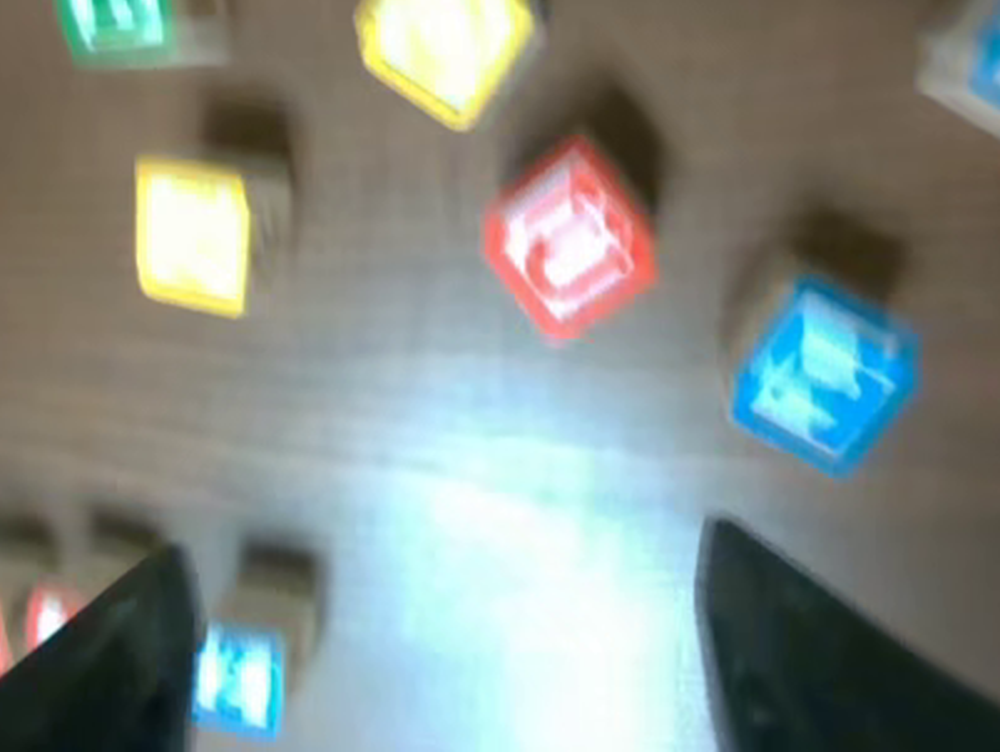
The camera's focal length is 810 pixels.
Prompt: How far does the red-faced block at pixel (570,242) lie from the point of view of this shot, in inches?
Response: ~7.1 inches

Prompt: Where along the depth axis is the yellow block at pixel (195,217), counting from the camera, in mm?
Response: ~202 millimeters

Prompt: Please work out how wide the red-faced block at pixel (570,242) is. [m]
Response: ~0.035 meters

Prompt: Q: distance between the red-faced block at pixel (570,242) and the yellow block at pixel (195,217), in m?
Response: ~0.093 meters

